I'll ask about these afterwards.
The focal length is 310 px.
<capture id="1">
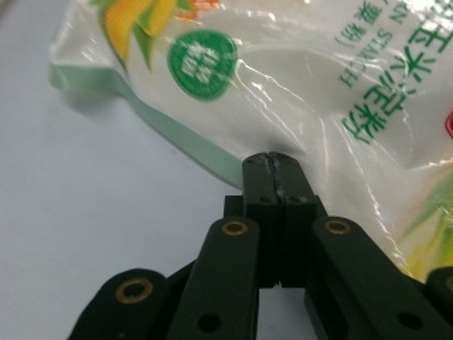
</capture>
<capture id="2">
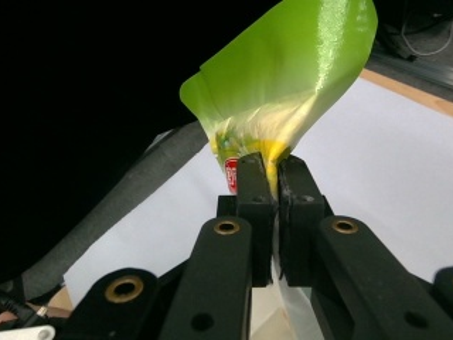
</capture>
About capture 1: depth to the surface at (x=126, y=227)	12.8 cm
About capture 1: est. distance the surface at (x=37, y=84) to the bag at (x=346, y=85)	15.4 cm
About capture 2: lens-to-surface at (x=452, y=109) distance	36.2 cm
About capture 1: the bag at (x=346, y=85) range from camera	10.1 cm
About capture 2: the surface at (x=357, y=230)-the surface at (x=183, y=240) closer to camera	The surface at (x=357, y=230)
